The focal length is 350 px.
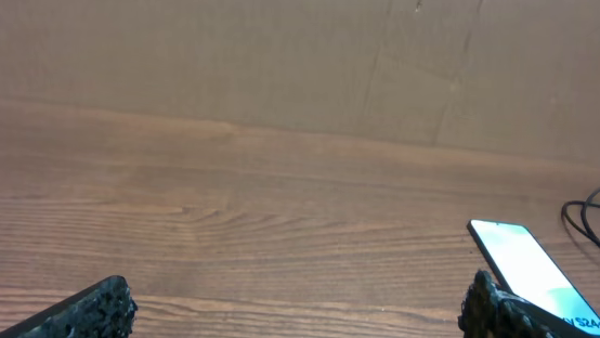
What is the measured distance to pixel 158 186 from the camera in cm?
42.3

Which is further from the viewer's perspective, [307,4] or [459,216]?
[307,4]

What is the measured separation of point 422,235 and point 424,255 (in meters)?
0.034

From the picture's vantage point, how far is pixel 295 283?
32.2 centimetres

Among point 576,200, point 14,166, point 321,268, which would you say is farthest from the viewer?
point 576,200

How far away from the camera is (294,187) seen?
461 mm

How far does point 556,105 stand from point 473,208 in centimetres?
32.7

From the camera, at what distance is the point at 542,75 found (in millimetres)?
607

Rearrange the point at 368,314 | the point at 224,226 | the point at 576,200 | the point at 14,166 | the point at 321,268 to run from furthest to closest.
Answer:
the point at 576,200, the point at 14,166, the point at 224,226, the point at 321,268, the point at 368,314

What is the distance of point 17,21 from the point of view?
1.747ft

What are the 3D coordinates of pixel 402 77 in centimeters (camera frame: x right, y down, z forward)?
(17.5, -15.6, 59.9)

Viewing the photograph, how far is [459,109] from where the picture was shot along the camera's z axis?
63.1cm

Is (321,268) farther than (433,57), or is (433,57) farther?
(433,57)

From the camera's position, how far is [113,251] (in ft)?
1.068

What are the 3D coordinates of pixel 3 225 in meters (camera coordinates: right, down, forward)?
(-0.283, 0.054, 0.336)

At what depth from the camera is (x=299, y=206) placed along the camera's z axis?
0.429 m

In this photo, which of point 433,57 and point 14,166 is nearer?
point 14,166

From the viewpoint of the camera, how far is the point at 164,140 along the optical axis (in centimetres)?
52.6

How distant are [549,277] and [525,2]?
0.434 m

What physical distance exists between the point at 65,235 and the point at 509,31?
67.9 cm

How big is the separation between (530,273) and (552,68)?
0.421 m

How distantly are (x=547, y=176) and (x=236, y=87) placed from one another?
0.560m

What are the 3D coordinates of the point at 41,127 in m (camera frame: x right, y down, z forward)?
(-0.376, -0.061, 0.512)
